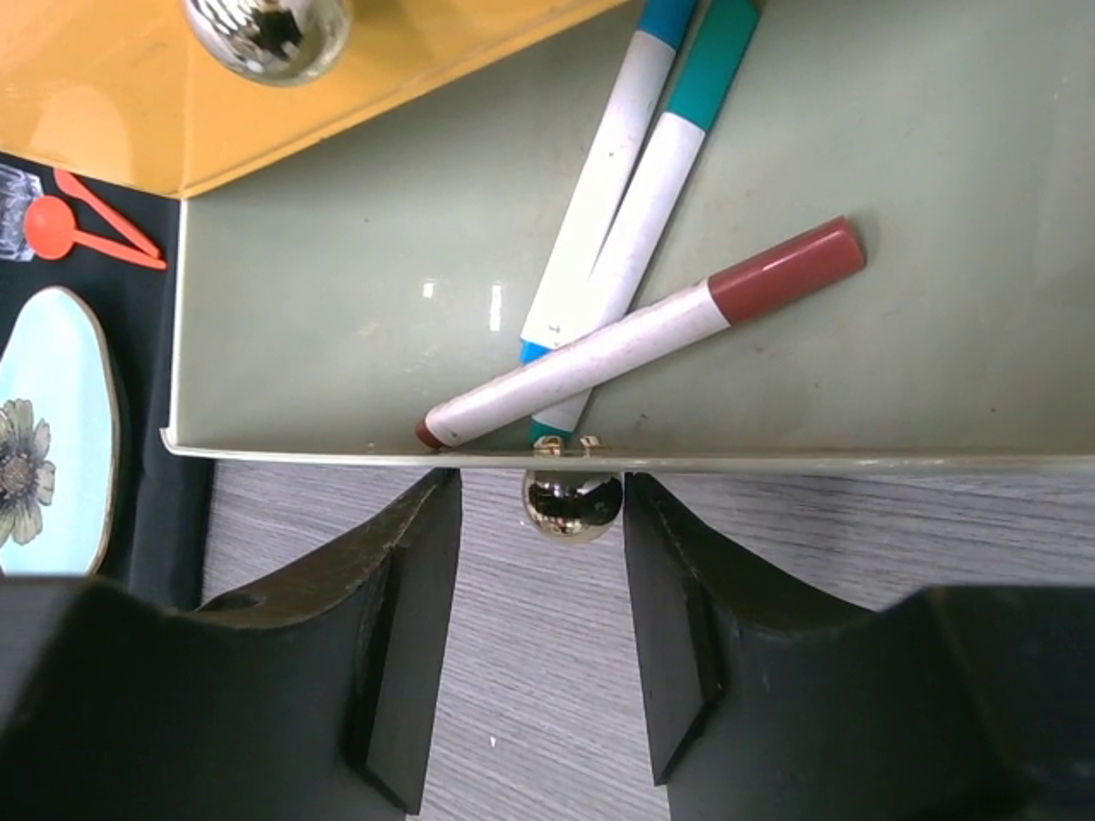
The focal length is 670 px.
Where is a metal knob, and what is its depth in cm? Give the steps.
Pixel: (271, 41)
Opposite edges: (201, 42), (346, 42)
Size in pixels = 346 - 201 = 145 px
True size ≈ 1.9 cm
Distance = focal length × true size / size in pixels = 670 × 1.9 / 145 = 8.8 cm
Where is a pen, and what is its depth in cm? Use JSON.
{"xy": [823, 255], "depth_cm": 13.6}
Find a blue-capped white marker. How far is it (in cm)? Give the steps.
Pixel: (647, 86)
Opposite edges: (582, 170), (625, 187)
Size in pixels = √((625 - 582)² + (187 - 170)²) = 46 px
True size ≈ 1.3 cm
Distance = focal length × true size / size in pixels = 670 × 1.3 / 46 = 18.9 cm
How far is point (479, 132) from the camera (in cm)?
20.1
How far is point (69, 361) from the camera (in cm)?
41.6
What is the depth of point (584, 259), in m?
0.183
